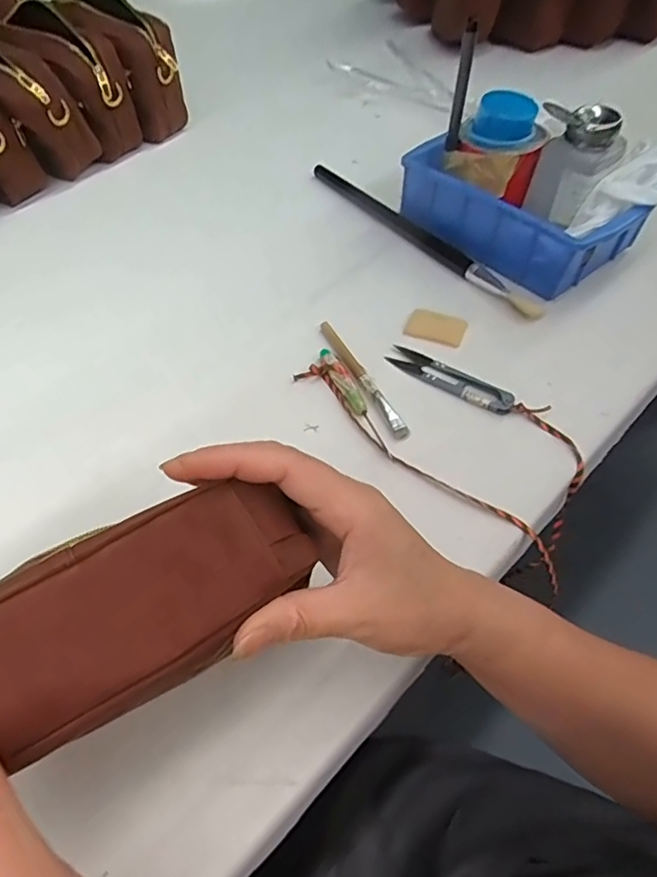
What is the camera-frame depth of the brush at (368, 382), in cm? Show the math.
Edge pixels: (323, 322), (405, 438)
True size across the view ≈ 10.9 cm
Size in pixels = √((405 - 323)² + (438 - 322)²) = 142 px
Focal length ≈ 580 px
Distance from the camera = focal length × true size / size in pixels = 580 × 10.9 / 142 = 44.5 cm
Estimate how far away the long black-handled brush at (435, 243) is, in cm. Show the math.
Edge pixels: (313, 171), (542, 316)
True size across the view ≈ 26.3 cm
Size in pixels = √((542 - 313)² + (316 - 171)²) = 271 px
Distance from the camera = focal length × true size / size in pixels = 580 × 26.3 / 271 = 56.3 cm
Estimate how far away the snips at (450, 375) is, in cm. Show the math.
Edge pixels: (386, 356), (511, 411)
True size across the view ≈ 10.5 cm
Size in pixels = √((511 - 386)² + (411 - 356)²) = 137 px
Distance from the camera = focal length × true size / size in pixels = 580 × 10.5 / 137 = 44.5 cm
